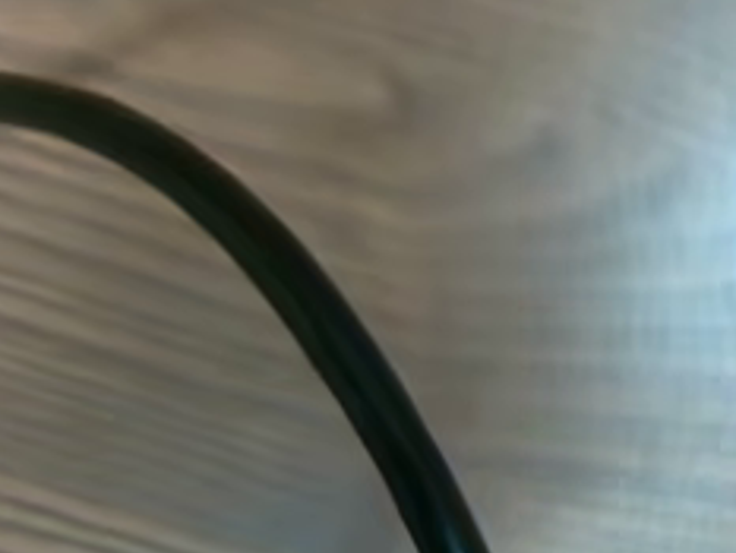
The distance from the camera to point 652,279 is 24.1 cm.
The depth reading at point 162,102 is 25.6 cm.
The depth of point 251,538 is 26.3 cm.
